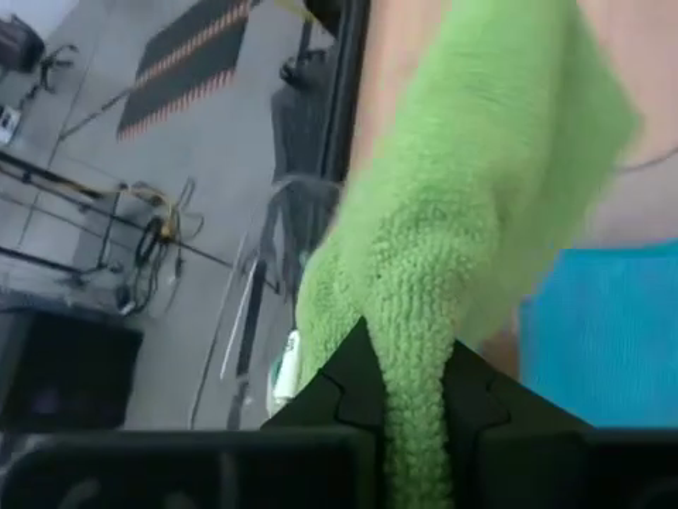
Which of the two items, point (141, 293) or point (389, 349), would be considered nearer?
point (389, 349)

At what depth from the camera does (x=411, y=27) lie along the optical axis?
39.9 cm

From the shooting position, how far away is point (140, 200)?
8.974ft

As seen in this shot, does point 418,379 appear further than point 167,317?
No

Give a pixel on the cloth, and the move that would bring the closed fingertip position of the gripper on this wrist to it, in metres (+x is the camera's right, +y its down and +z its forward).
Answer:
(464, 212), offset (0.014, -0.029, -0.009)

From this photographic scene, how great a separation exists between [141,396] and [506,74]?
2.289 metres

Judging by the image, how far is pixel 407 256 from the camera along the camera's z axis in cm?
9.3

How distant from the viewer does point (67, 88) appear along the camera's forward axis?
4.844 metres

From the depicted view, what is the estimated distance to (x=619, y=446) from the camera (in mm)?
34

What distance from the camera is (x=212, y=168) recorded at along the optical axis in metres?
2.352

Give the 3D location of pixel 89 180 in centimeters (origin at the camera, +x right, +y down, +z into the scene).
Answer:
(-187.3, -55.8, 348.2)

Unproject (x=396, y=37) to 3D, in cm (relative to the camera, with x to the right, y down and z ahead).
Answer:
(5.1, -19.4, 40.7)

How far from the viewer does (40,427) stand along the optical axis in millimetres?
1918

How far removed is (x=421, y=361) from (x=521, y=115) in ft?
0.229

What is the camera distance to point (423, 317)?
0.084 m

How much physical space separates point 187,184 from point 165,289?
0.584m

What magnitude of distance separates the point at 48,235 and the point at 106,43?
2165 mm

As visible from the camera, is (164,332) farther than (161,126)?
No
